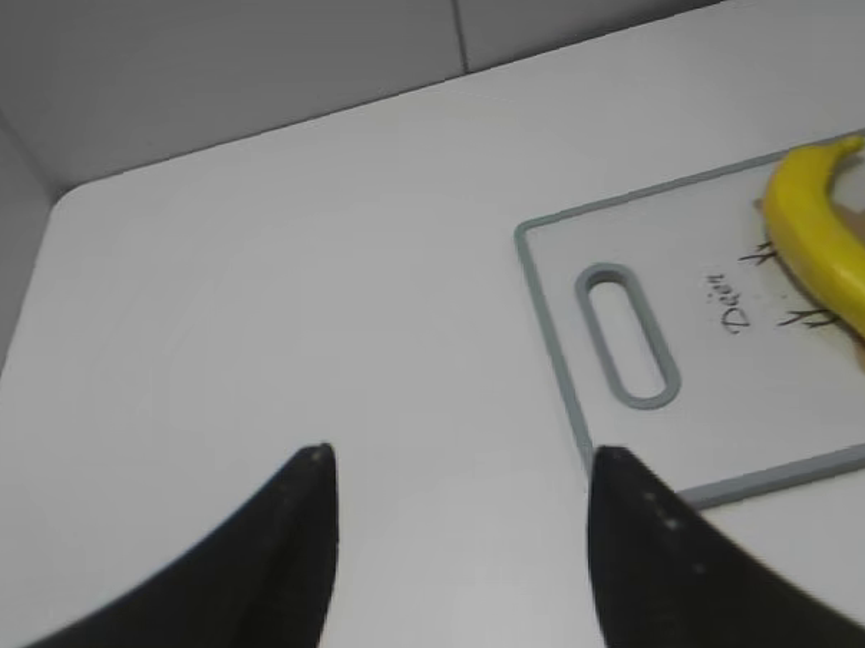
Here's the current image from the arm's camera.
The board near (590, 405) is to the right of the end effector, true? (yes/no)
Yes
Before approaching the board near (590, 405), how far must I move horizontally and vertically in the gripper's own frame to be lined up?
8.0 cm right; 12.2 cm down
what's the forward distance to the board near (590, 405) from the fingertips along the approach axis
26.2 cm
